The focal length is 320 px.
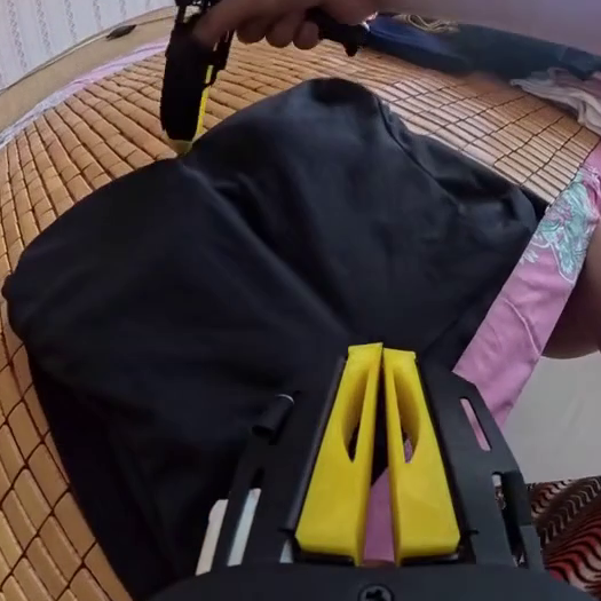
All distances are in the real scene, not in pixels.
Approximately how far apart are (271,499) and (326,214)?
0.24 metres

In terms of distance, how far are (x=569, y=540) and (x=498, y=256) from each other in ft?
1.10

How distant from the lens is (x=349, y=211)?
275 mm

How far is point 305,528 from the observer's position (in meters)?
0.06

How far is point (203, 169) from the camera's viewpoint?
0.30 m

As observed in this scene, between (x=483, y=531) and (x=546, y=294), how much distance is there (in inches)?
11.49

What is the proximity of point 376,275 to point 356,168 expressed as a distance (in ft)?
0.42

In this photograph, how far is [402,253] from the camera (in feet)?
0.81

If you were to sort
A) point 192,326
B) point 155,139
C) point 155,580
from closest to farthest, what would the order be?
point 155,580
point 192,326
point 155,139

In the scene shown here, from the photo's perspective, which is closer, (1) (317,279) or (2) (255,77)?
(1) (317,279)

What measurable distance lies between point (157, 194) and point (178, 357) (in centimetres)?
16.0

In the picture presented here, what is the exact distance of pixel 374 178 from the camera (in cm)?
29.8

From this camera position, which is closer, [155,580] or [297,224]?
[155,580]

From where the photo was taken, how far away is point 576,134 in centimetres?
41.4

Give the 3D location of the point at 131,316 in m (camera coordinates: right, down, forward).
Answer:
(-0.130, 0.009, 0.237)

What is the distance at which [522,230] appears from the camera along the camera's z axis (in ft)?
0.86

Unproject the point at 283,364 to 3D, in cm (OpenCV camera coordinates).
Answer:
(-1.2, 4.1, 21.0)

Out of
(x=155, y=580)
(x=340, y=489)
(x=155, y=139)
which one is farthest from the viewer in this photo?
(x=155, y=139)

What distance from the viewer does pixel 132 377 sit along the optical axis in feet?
0.70

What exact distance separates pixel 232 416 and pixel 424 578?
0.17m

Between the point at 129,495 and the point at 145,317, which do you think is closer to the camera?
the point at 129,495

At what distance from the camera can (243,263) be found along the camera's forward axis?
0.826ft

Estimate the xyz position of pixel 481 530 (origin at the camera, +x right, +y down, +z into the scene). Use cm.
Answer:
(3.5, 4.8, 4.8)
